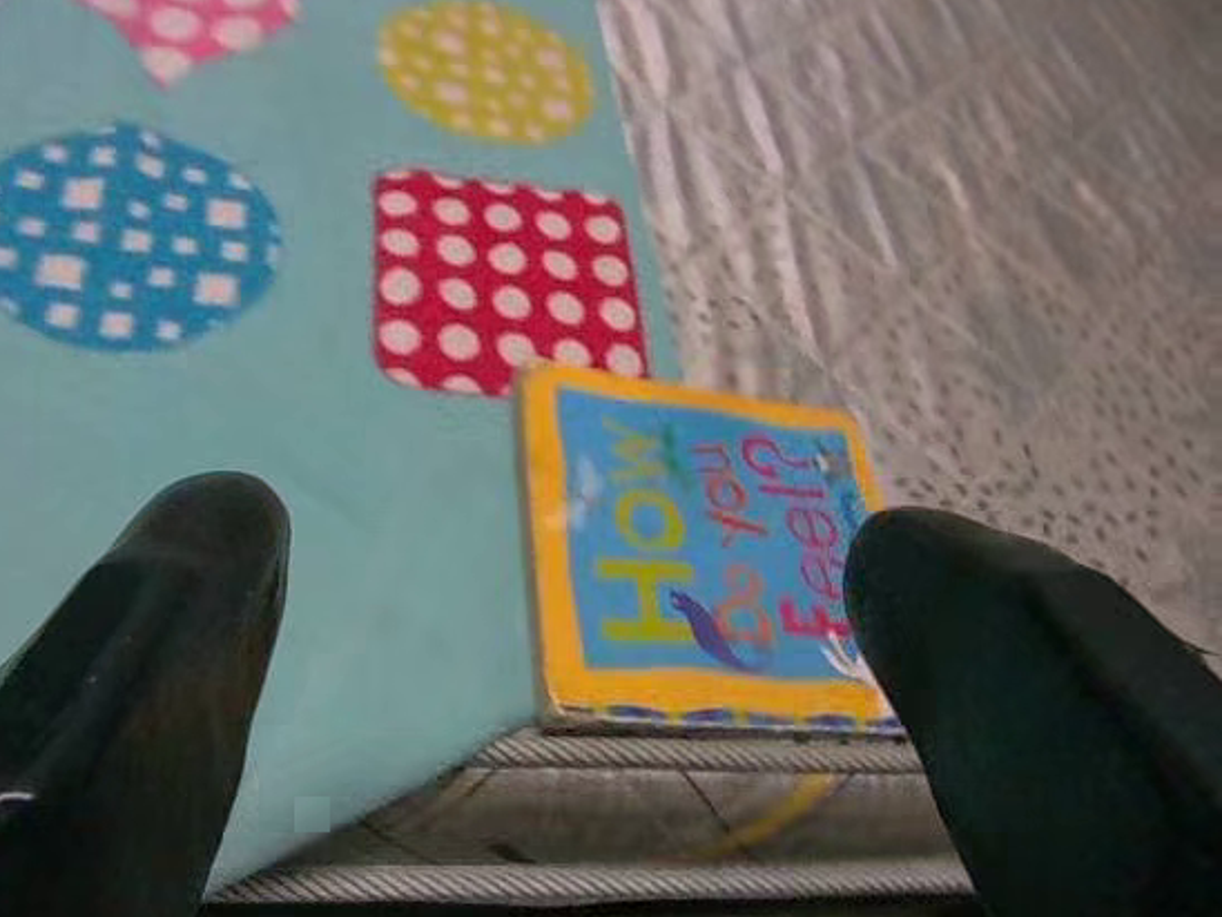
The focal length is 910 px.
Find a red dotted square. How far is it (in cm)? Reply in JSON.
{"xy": [500, 280], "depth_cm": 45.8}
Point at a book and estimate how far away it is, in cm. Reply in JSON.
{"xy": [694, 514], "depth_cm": 40.7}
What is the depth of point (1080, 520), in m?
0.49
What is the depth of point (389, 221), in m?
0.46
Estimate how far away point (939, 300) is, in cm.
55.3
